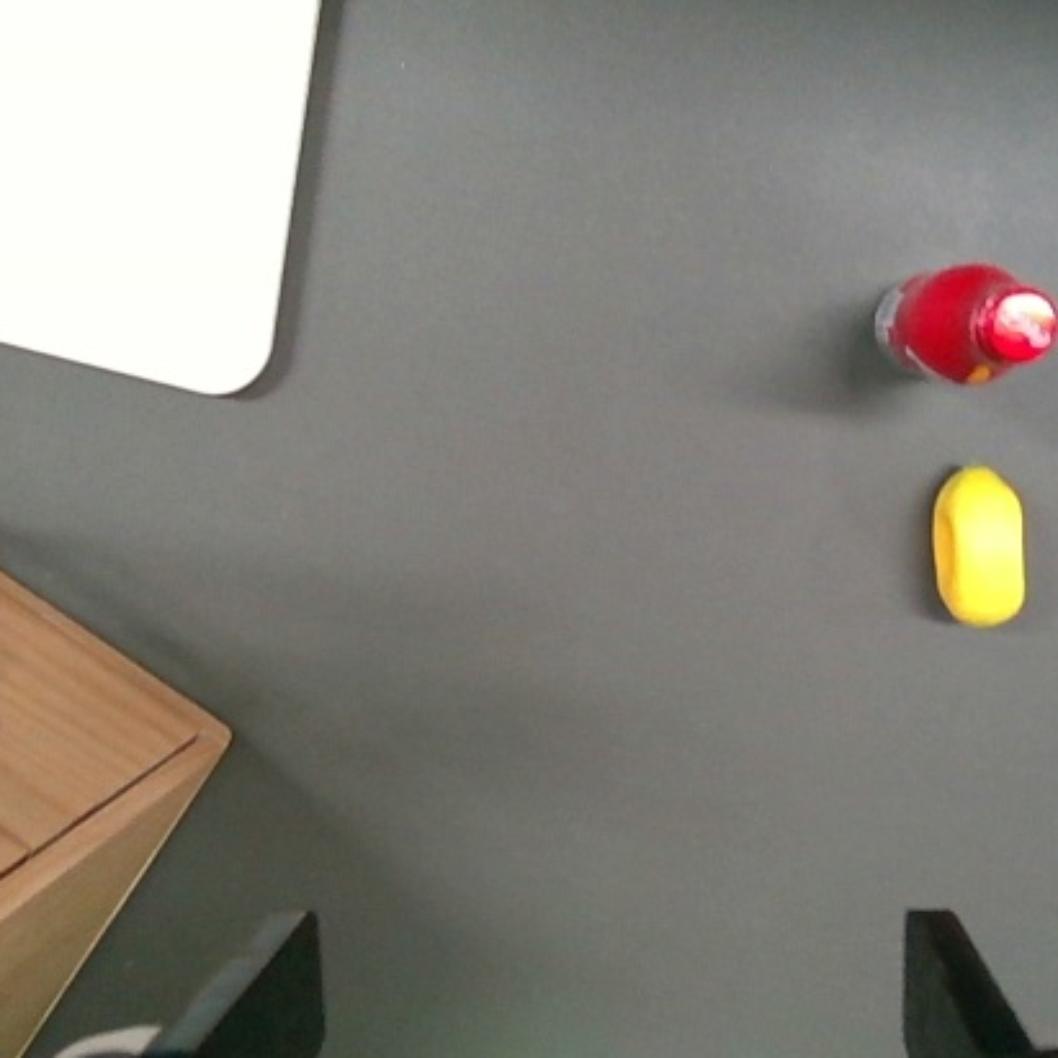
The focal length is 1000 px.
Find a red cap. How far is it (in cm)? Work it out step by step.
Location: (1020, 320)
Edge pixels: (979, 325), (1056, 325)
Size in pixels = 1056 - 979 = 77 px
True size ~ 2.7 cm
Depth = focal length * true size / size in pixels = 1000 * 2.7 / 77 = 35.1 cm
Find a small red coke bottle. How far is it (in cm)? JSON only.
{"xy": [969, 320], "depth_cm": 37.7}
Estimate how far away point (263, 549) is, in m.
0.566
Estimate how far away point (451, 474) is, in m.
0.551
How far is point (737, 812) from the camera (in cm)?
59.9
